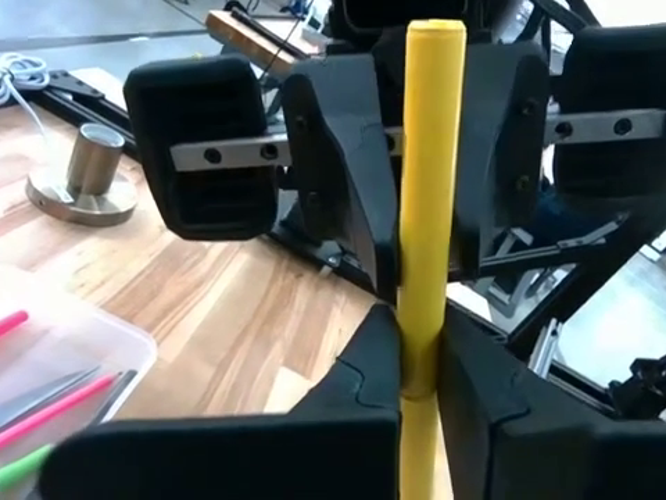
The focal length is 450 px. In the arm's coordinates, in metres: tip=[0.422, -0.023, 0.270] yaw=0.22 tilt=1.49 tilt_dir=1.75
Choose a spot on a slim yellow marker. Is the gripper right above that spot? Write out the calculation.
Slim yellow marker: pixel (433, 209)
Spot straight below the gripper: below the picture
Offset right in the picture: about -0.019 m
Offset up in the picture: about -0.013 m, after correcting for the viewing angle (in raw pixels, the point is above the landing spot)
Picture right, in the arm's axes = (cos(yaw), sin(yaw)) = (cos(0.22), sin(0.22)) = (0.976, 0.218)
Picture up, in the arm's axes = (-sin(yaw), cos(yaw)) = (-0.218, 0.976)
Move = offset right * picture right + offset up * picture up = -0.019 * (0.976, 0.218) + (-0.013) * (-0.218, 0.976) = (-0.016, -0.017) m
Goal = tip + move = (0.422, -0.023) + (-0.016, -0.017) = (0.406, -0.040) m
Length of the move = sqrt((-0.016)^2 + (-0.017)^2) = 0.023 m
Lined up (within 0.02 m)? 0.023 >= 0.02, so no
